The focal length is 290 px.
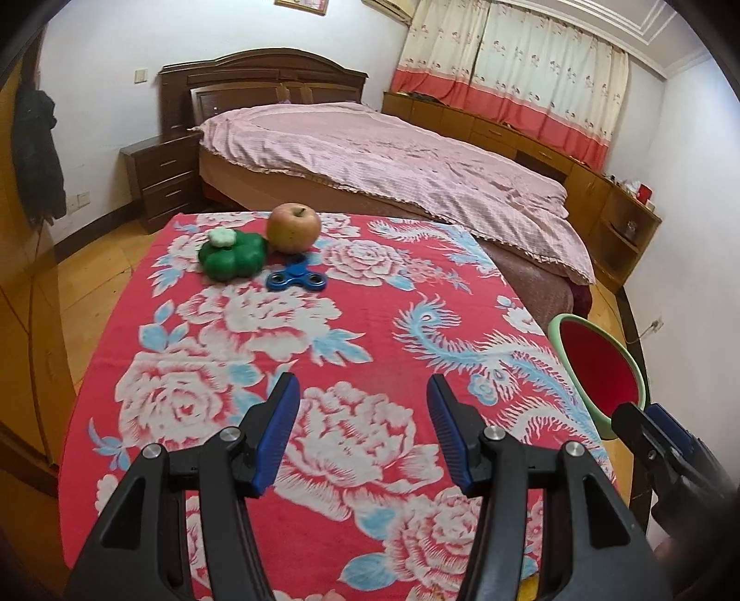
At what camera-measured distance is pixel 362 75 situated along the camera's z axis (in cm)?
221.3

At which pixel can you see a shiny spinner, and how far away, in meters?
[297, 278], 0.329 meters

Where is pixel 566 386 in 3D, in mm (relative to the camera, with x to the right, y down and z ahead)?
(247, 99, 278)

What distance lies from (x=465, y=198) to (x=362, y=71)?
102.45 inches

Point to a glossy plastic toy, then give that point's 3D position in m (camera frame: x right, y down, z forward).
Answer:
(232,254), at (-0.162, -0.062, 0.314)

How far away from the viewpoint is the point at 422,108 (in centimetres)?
261.5

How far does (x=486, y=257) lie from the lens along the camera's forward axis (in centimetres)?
46.6

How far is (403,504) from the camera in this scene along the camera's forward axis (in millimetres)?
175

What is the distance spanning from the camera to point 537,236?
2.291ft

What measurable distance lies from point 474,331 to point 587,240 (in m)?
2.64

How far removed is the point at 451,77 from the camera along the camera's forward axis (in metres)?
2.35

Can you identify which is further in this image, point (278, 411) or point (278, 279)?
point (278, 279)

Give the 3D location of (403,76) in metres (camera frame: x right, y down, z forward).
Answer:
(0.436, -2.738, 2.558)

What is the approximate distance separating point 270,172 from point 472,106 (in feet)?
9.05

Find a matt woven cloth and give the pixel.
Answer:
(324, 333)

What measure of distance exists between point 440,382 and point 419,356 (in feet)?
0.59

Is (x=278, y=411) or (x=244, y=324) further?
(x=244, y=324)

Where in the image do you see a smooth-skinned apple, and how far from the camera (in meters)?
[294,228], 0.332 meters

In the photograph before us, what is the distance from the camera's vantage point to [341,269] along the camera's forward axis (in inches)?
14.50

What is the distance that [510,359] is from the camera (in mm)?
298

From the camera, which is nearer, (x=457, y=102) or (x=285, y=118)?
(x=285, y=118)
